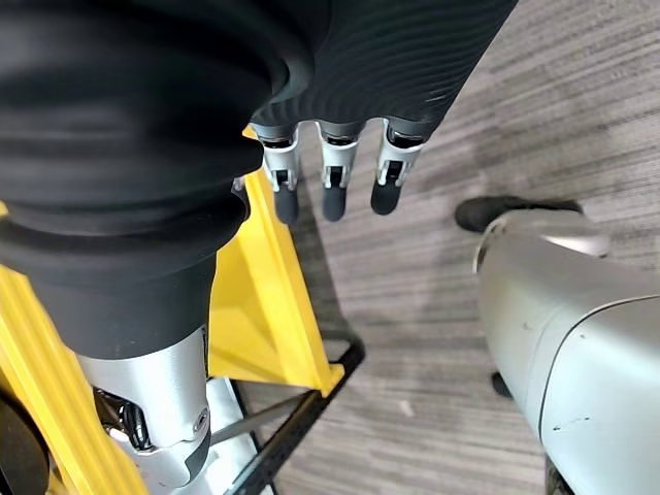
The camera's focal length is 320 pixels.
How far does the camera sit from point (435,275), in inches? Roughly is fine.
24 inches
How far does the camera sit from point (513,387), in inches? Roughly is fine.
7 inches
How far does the camera sit from point (600,456), in inches? Roughly is fine.
5 inches
How far does the camera sit from point (617,417), in inches? Roughly is fine.
5 inches
How far does the camera sit from point (520,32), in inches? Roughly is fine.
18 inches
How far does the camera sit from point (599,126), in inches? Roughly is fine.
18 inches
Camera distance of point (602,171), in inches? Roughly is fine.
18 inches
